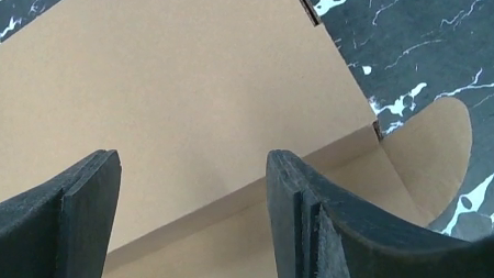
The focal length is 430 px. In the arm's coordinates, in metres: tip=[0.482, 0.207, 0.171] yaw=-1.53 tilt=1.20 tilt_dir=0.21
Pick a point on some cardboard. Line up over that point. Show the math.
Cardboard: at (189, 60)
Spot straight below the gripper: (288, 192)
Gap right in the image: about -0.041 m
Gap up in the image: about 0.075 m
Image right, in the arm's axes = (cos(yaw), sin(yaw)) = (cos(-1.53), sin(-1.53)) = (0.041, -0.999)
Image up, in the arm's axes = (-sin(yaw), cos(yaw)) = (0.999, 0.041)
Move = gap right * image right + gap up * image up = -0.041 * (0.041, -0.999) + 0.075 * (0.999, 0.041) = (0.073, 0.044) m
Target = tip + move = (0.482, 0.207) + (0.073, 0.044) = (0.555, 0.251) m
Length of the move = sqrt(0.073^2 + 0.044^2) = 0.085 m
Lined up before the move (within 0.02 m)? 0.085 >= 0.02, so no
